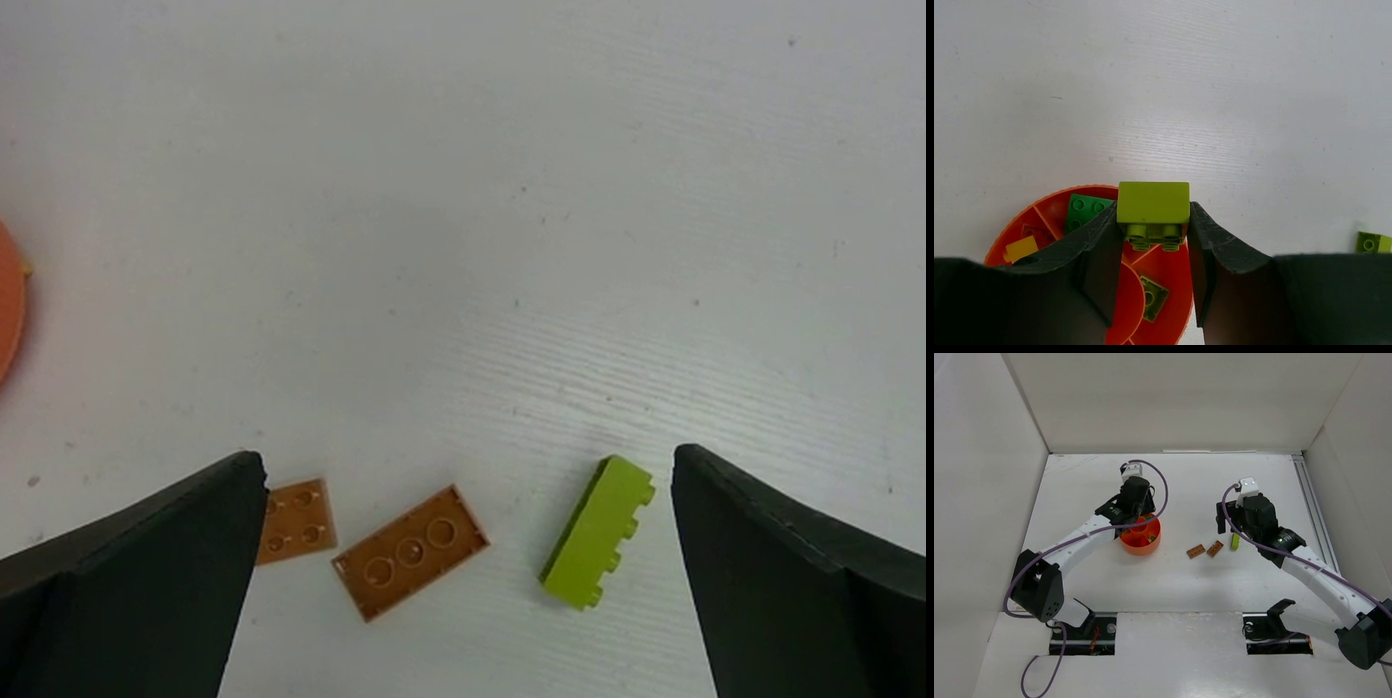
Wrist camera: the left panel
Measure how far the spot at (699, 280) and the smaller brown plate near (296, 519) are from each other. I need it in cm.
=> 22.0 centimeters
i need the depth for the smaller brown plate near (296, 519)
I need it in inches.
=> 12.4 inches
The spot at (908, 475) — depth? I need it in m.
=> 0.316 meters
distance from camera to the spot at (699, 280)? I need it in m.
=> 0.341 meters
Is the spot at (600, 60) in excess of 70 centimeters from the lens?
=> No
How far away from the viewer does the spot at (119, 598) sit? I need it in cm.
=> 9.2 centimeters
